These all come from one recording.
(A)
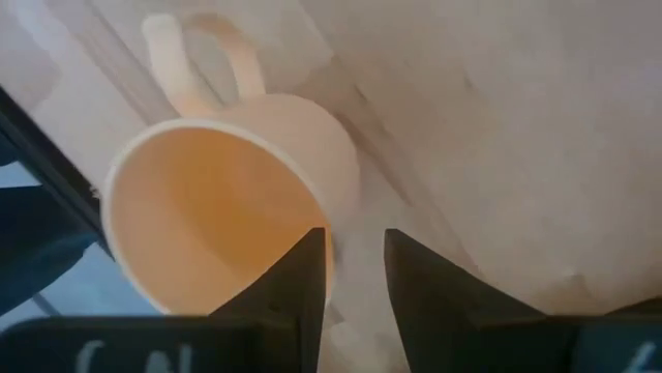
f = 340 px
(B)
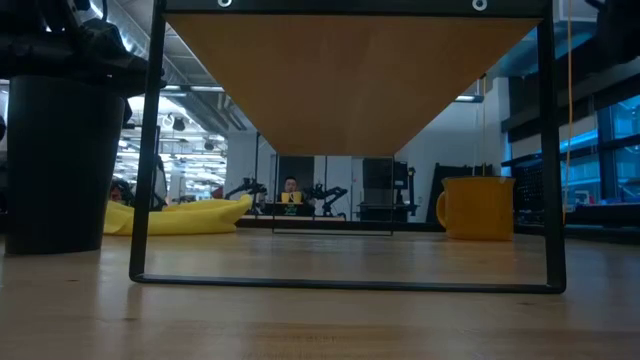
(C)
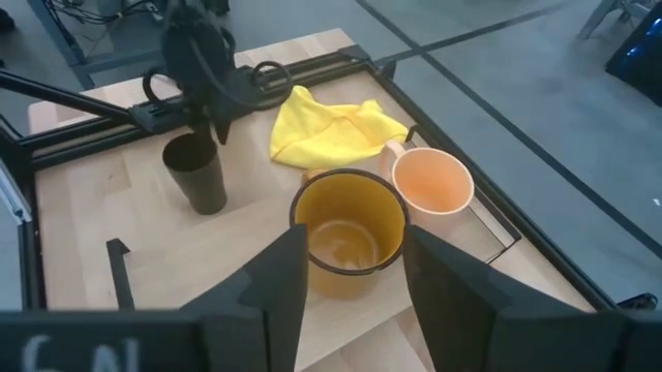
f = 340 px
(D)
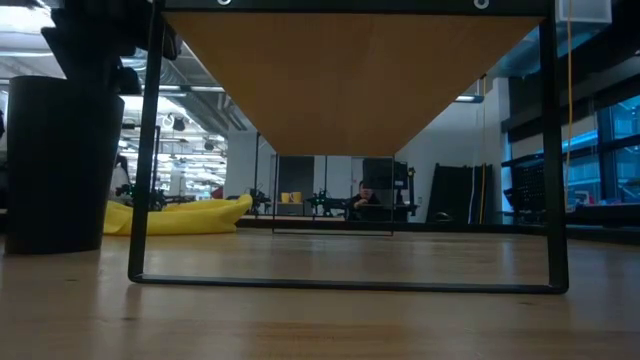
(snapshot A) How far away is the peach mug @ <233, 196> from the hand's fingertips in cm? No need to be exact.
Distance is 9 centimeters.
